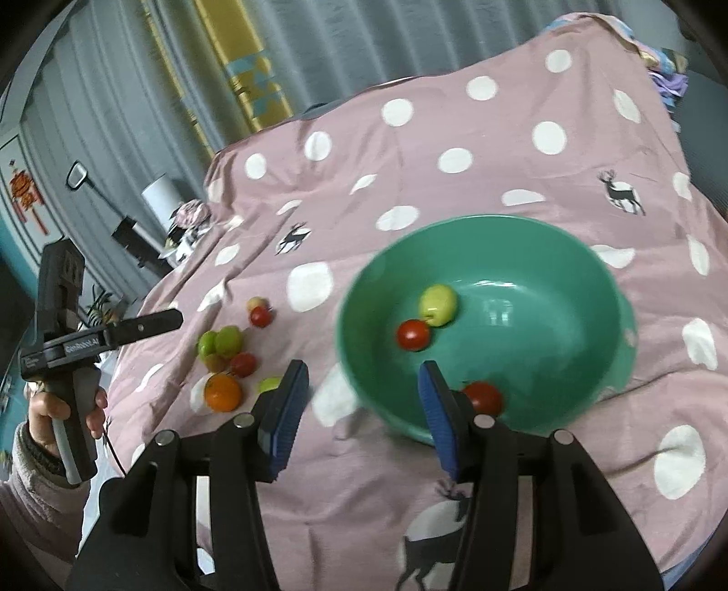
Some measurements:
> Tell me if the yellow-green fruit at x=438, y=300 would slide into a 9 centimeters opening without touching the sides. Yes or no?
yes
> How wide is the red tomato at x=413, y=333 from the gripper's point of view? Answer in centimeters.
3.0 centimeters
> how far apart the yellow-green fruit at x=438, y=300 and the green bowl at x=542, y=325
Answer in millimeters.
101 millimeters
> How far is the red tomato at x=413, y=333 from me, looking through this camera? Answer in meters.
0.242 meters
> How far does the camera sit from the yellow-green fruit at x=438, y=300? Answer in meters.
0.249 meters
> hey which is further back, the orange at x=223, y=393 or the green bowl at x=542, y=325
the orange
